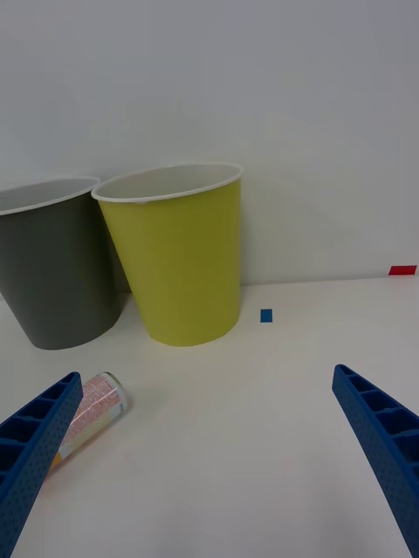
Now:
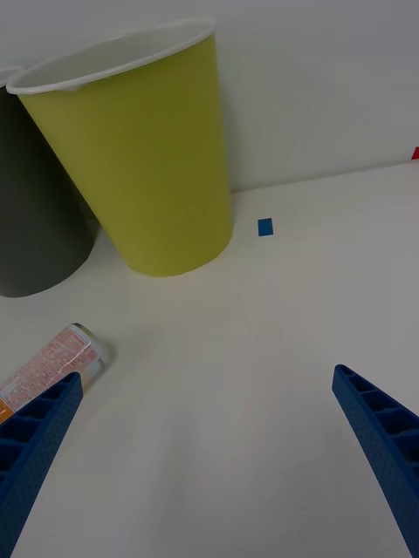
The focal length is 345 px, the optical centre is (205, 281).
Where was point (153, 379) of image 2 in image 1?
[162, 427]
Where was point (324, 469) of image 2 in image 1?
[299, 510]
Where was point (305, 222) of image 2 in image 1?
[299, 315]
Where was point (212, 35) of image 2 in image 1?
[240, 178]
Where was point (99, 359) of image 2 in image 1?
[120, 404]
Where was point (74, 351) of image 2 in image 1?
[103, 393]
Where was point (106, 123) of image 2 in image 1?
[159, 226]
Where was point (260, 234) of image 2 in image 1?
[261, 320]
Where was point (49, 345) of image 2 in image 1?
[83, 386]
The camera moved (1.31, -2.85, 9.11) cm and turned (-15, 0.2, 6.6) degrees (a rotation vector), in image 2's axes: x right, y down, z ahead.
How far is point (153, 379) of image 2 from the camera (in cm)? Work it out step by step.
Same point in image 1: (162, 427)
Lens distortion: small
With the camera's turn undone = (162, 427) rotated by (15, -0.2, -6.6) degrees = (175, 333)
Disparity in y = 333 - 379 = -46 px
Pixels from centre = 333 - 281 = 52 px
Depth = (focal length * move down - pixels from centre * move ahead) / disparity = (345 * (-2.85) - 52 * 9.11) / (-46) = (-983.25 - 473.72) / (-46) = -1456.97 / (-46) = 31.7 cm
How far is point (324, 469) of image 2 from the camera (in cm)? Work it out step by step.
Same point in image 1: (299, 510)
Lens distortion: too large to triangulate
Estimated depth ≈ 24.1 cm
